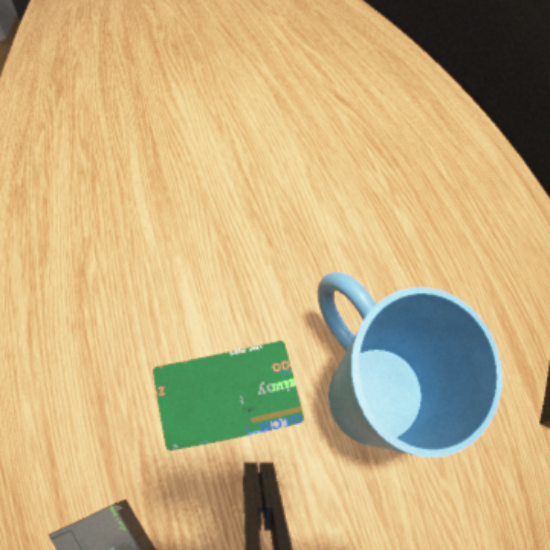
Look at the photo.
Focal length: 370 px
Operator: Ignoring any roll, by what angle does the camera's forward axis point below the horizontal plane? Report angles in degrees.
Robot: 63
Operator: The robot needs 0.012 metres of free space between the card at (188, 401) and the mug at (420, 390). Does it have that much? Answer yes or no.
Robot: yes
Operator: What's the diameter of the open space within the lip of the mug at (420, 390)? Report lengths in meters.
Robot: 0.072
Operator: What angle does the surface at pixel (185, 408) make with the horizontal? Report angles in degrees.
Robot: 0
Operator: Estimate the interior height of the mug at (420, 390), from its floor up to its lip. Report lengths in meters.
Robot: 0.075
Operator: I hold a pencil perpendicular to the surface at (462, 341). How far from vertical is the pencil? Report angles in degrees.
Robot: 85
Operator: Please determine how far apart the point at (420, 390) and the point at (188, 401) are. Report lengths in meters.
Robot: 0.147
